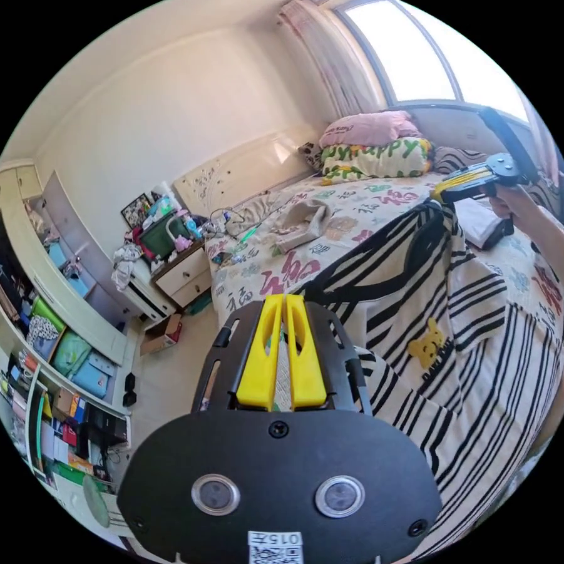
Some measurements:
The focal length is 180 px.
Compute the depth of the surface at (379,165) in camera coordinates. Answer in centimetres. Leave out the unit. 97.9
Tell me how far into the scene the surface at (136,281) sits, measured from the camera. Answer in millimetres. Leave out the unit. 1200
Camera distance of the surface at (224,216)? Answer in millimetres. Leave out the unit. 1330
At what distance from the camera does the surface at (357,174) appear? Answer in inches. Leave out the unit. 43.3
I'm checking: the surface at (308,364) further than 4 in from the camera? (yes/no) No.
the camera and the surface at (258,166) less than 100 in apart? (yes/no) Yes.
